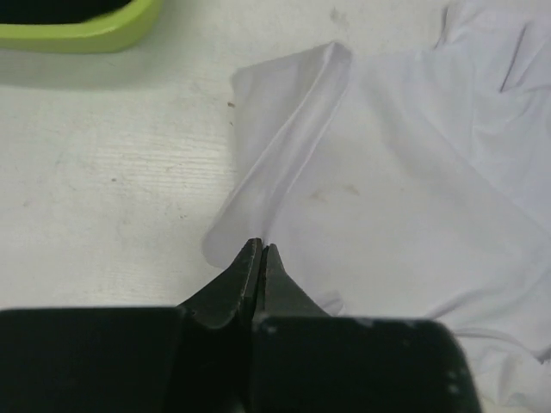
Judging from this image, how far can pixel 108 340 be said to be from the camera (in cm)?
3.1

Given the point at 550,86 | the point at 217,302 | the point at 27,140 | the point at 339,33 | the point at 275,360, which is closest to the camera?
the point at 275,360

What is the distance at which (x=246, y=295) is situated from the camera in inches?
3.38

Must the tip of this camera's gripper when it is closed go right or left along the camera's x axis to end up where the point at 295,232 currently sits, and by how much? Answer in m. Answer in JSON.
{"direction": "right", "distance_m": 0.025}

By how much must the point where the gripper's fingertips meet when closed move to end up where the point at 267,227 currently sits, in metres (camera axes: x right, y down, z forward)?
(-0.001, -0.002, 0.157)

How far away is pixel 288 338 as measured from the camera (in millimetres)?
32

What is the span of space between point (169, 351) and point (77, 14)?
320 millimetres

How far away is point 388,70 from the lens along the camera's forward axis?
0.321 metres

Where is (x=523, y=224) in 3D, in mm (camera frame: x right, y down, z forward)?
(257, 15, 345)

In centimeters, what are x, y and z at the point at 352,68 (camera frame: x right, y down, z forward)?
(7.4, -13.3, 31.6)

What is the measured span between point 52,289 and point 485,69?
45.5 cm

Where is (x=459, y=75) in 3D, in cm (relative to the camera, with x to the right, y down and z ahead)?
(18.4, -13.4, 33.2)

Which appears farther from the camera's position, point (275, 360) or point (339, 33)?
point (339, 33)

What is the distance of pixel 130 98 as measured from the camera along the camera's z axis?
28.9 centimetres

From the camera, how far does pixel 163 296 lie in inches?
11.71

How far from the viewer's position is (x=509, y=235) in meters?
0.343

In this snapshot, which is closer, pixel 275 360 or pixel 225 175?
pixel 275 360

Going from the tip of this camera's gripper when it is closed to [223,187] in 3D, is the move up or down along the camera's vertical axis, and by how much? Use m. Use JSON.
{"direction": "up", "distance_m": 0.038}

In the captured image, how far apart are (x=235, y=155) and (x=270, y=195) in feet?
0.157

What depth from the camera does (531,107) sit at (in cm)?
34.4

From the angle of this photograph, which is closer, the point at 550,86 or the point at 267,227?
the point at 267,227

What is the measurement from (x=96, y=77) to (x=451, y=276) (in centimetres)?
37.7

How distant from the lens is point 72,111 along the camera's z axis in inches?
11.15

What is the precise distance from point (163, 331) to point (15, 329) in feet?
0.047

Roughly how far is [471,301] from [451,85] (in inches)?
8.53

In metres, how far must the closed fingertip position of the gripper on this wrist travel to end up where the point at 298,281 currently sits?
0.174

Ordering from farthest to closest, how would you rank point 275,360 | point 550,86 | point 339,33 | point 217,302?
point 550,86 → point 339,33 → point 217,302 → point 275,360
